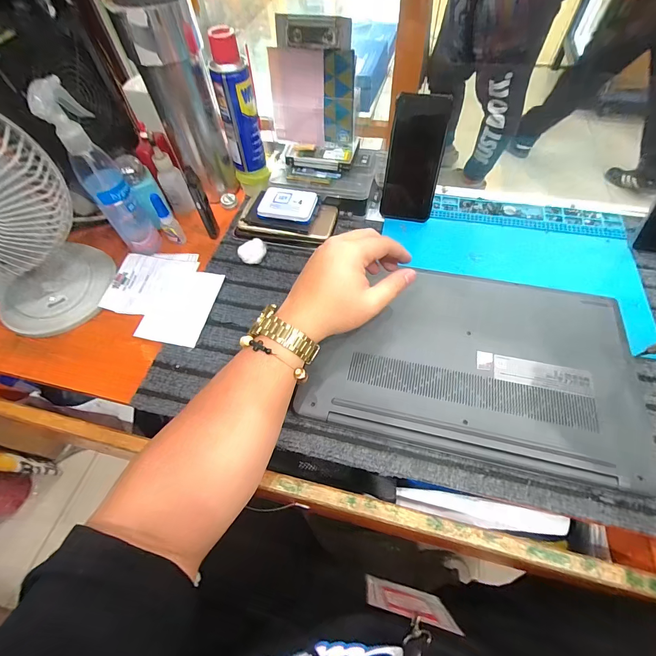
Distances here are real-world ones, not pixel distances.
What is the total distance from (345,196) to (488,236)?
219 mm

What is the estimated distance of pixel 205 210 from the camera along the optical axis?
0.491m

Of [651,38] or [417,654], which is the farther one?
[651,38]

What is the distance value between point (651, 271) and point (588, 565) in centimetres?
38.7

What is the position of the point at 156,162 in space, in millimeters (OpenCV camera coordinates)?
(-256, -248, 501)

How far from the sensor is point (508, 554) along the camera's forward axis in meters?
0.305

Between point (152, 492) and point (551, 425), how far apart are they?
1.248 ft

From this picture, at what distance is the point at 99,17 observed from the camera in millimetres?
457

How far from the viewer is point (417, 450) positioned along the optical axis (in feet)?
1.151

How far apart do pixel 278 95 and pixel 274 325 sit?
35.7 cm

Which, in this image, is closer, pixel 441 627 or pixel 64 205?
pixel 441 627

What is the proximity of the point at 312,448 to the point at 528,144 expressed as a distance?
2.203 metres

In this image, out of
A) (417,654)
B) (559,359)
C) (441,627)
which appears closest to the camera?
(417,654)

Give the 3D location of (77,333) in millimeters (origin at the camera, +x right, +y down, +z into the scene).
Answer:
(-338, 8, 454)

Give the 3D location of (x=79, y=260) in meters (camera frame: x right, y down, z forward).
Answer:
(-0.352, -0.096, 0.475)

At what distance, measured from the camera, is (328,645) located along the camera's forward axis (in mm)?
304

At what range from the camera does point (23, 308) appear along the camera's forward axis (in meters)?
0.445

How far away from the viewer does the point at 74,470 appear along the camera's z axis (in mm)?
1150

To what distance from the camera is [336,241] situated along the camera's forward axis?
13.50 inches

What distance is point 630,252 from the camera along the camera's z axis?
47.3 cm

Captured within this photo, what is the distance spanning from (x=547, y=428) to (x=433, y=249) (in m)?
0.276

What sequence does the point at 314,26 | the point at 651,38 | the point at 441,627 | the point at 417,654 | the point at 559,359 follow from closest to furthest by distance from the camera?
the point at 417,654
the point at 441,627
the point at 559,359
the point at 314,26
the point at 651,38
